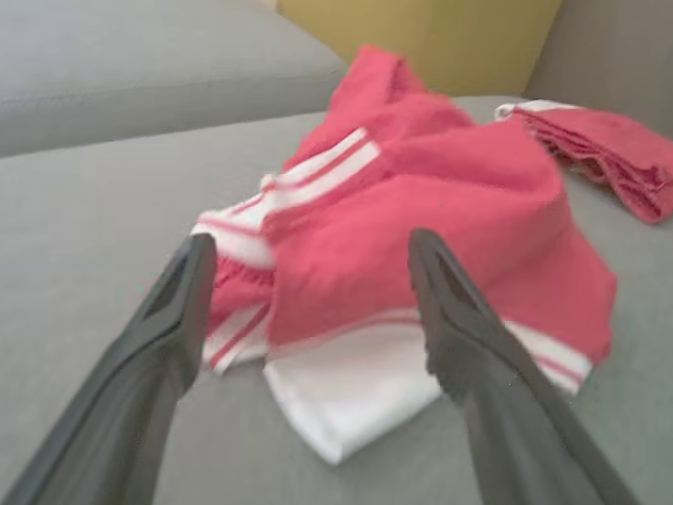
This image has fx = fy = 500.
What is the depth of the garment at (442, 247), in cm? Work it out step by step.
Physical size ≈ 15.8 cm
Opposite edges: (284, 411), (539, 147)
Size in pixels = √((539 − 284)² + (411 − 147)²) = 367 px
Depth = focal length × physical size ÷ size in pixels = 500 × 15.8 ÷ 367 = 21.5 cm
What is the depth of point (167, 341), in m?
0.081
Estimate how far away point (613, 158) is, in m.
0.392
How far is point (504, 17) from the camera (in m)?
0.728
